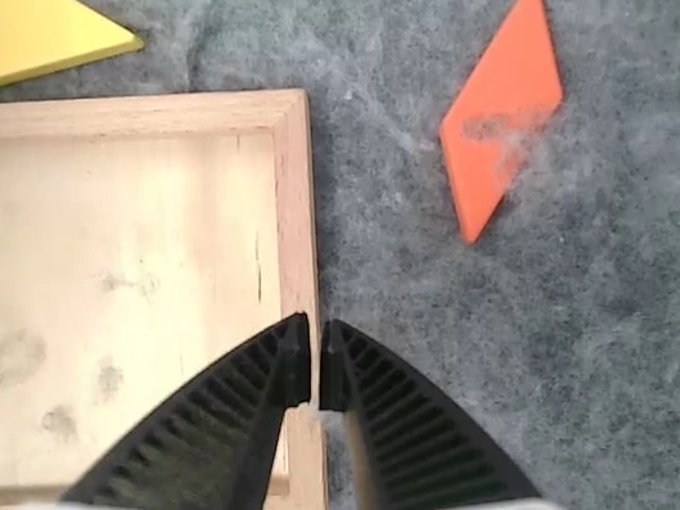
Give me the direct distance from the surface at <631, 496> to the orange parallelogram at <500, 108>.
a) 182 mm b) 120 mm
b) 120 mm
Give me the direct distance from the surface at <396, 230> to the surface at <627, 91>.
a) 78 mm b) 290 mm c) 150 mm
a) 78 mm
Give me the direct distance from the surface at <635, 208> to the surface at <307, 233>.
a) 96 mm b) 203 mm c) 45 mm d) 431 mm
a) 96 mm
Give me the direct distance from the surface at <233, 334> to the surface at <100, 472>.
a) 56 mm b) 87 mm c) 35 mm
b) 87 mm
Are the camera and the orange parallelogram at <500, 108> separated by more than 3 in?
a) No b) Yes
b) Yes
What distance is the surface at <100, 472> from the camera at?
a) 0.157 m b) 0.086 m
b) 0.086 m
